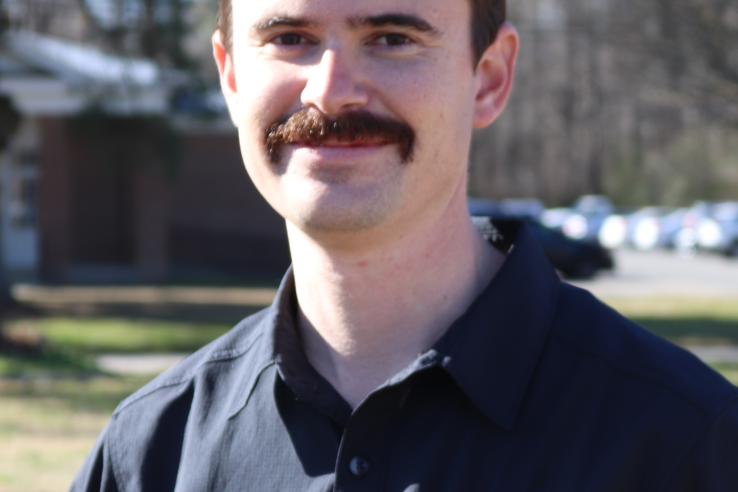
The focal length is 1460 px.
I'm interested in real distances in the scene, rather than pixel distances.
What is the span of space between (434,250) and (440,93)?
22cm

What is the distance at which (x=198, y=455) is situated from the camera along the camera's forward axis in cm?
209

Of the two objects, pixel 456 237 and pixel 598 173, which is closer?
pixel 456 237

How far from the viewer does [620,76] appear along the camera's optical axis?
2169 cm

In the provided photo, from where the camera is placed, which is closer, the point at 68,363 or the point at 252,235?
the point at 68,363

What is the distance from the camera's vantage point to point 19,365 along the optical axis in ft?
43.2

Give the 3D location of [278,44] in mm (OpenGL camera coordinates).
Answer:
(-124, 276, -1990)

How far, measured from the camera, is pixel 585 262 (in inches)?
1311

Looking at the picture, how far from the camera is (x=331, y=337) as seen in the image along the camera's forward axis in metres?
2.08

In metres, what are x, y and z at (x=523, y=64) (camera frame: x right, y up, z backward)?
(7.77, 9.20, -75.11)

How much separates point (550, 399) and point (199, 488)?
1.70 feet

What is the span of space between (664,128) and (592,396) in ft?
219

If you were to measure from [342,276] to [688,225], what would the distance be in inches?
1925

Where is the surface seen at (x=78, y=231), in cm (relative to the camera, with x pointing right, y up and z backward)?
(-626, 32, -3109)

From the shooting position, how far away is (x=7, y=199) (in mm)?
28999

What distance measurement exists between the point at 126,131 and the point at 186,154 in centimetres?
883

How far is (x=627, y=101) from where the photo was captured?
68127 millimetres

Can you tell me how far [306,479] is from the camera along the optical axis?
1985 mm

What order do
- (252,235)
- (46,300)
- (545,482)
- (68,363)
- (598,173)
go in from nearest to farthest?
(545,482)
(68,363)
(46,300)
(252,235)
(598,173)

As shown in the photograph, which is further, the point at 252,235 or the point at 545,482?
the point at 252,235

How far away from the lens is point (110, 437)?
220 cm

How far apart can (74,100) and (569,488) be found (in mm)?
25691

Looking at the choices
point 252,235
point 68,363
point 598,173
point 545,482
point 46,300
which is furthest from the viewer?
point 598,173
